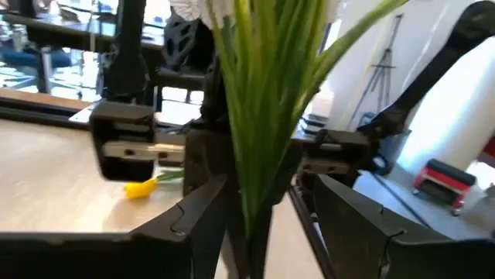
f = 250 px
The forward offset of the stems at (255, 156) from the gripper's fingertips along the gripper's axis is 1.3 cm.
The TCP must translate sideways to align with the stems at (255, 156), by 0.7 cm left.
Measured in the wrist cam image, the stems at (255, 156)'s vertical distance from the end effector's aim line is 0.9 cm up.
